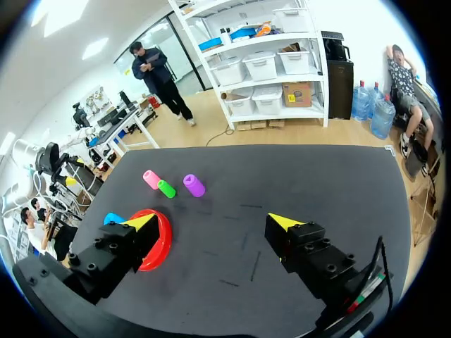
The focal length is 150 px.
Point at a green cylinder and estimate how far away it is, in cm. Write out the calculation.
Location: (166, 189)
Endpoints: (159, 181), (174, 196)
Span in pixels = √((174 - 159)² + (196 - 181)²) = 21 px
Real span ≈ 5.7 cm
Depth = focal length · real span / span in pixels = 150 · 5.7 / 21 = 40.7 cm
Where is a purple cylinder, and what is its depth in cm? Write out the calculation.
Location: (192, 182)
Endpoints: (186, 176), (202, 195)
Span in pixels = √((202 - 186)² + (195 - 176)²) = 25 px
Real span ≈ 6.0 cm
Depth = focal length · real span / span in pixels = 150 · 6.0 / 25 = 36.0 cm
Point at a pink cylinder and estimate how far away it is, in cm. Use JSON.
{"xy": [149, 176], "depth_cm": 41.3}
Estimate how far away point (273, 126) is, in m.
1.52
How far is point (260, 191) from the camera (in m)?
0.31
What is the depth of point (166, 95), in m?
1.89
